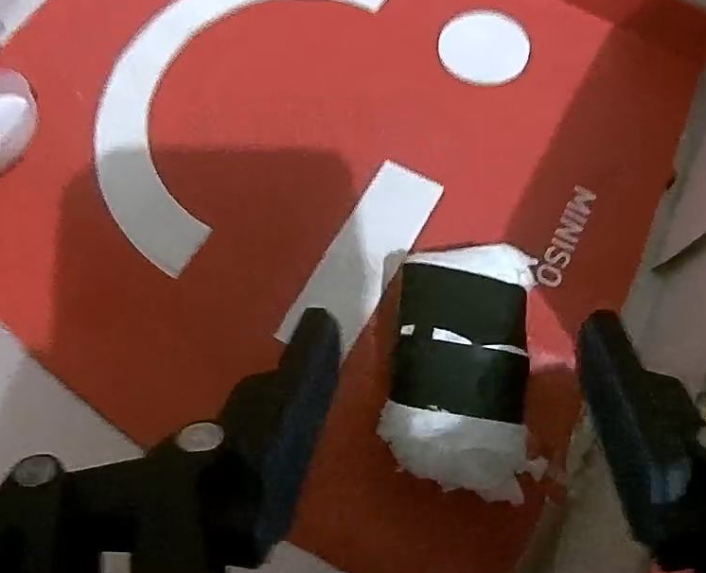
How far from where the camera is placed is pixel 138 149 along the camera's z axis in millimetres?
168

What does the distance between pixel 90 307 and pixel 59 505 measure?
93mm

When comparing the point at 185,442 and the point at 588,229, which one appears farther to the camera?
the point at 588,229

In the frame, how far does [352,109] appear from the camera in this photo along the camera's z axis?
16.7 cm

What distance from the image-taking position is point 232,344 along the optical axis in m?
0.15

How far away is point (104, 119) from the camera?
172 mm

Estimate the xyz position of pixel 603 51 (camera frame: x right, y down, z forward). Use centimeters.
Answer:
(8.1, -7.6, 16.9)

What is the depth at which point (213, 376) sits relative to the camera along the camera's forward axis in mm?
149

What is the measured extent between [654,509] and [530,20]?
159 millimetres

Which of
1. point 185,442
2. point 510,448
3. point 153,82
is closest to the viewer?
point 185,442

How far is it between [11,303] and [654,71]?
0.714 feet

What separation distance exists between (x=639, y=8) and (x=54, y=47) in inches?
8.19

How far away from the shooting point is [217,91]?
0.17 metres

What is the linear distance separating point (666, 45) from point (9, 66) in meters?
0.24

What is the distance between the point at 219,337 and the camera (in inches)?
6.01

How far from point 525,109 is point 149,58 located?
0.405 feet

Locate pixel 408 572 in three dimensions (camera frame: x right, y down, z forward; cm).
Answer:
(1.1, 7.2, 13.4)

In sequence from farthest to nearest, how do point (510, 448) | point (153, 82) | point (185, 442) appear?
point (153, 82)
point (510, 448)
point (185, 442)

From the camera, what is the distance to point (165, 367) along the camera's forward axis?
0.15 m

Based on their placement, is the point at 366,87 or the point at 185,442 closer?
the point at 185,442

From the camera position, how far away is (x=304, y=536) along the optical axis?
5.46 inches

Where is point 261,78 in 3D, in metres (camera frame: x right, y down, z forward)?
(-0.030, -0.063, 0.172)

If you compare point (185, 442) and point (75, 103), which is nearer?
point (185, 442)
